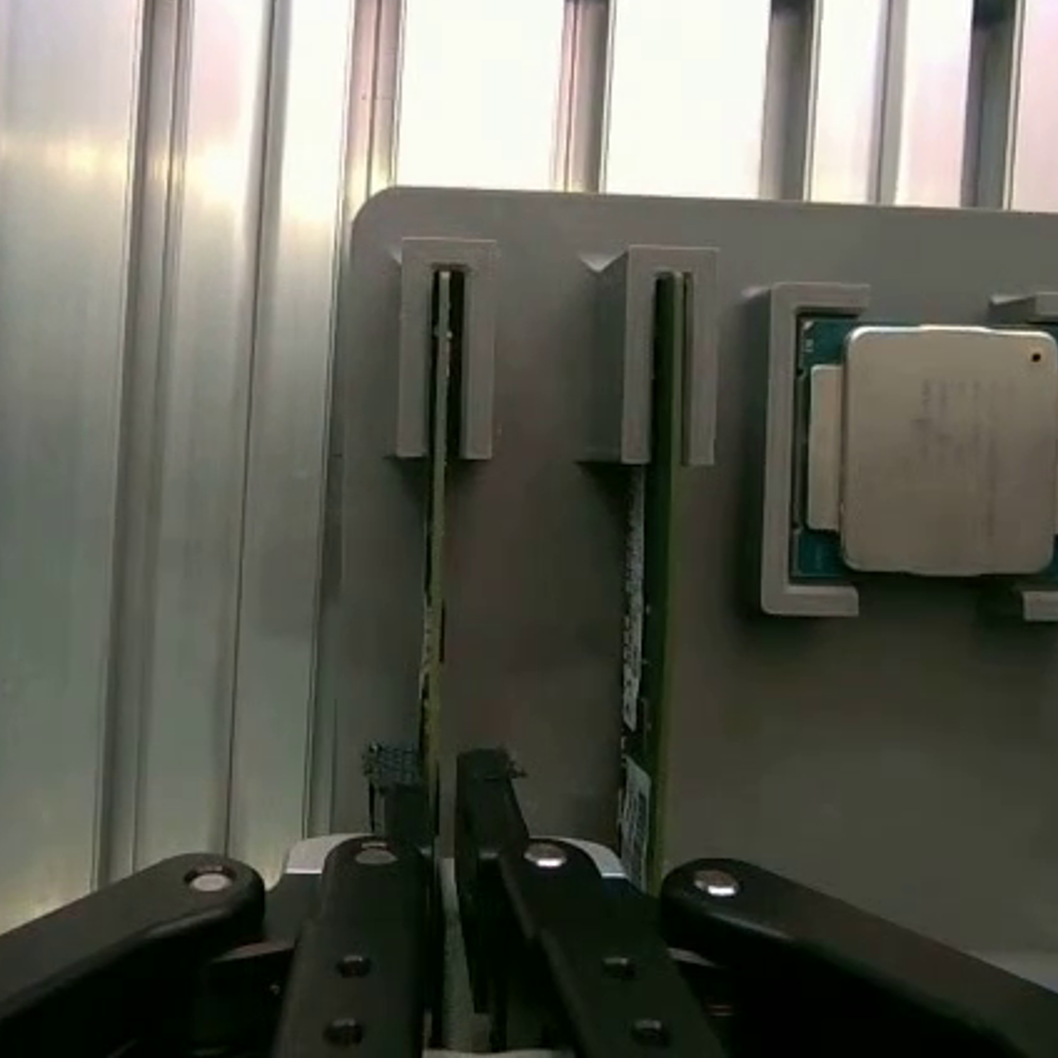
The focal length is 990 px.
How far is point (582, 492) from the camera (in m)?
0.181
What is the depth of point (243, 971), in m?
0.093
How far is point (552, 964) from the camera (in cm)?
8.2
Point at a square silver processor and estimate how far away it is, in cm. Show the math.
Location: (954, 407)
Endpoints: (950, 328), (950, 575)
Apparent size = 575 - 328 = 247 px
Real size ≈ 4.3 cm
Depth = focal length * real size / apparent size = 990 * 4.3 / 247 = 17.2 cm
